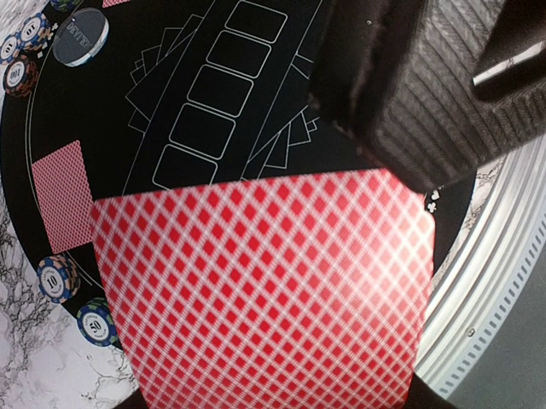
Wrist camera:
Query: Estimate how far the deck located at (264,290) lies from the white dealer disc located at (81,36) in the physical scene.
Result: approx. 0.285 m
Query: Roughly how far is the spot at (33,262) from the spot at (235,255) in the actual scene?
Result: approx. 0.285 m
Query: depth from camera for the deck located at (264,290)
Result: approx. 0.048 m
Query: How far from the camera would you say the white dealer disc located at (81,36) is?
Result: approx. 0.188 m
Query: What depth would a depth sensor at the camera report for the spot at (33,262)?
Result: approx. 0.207 m
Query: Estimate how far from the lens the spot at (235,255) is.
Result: approx. 0.046 m
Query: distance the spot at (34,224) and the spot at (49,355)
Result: approx. 0.146 m
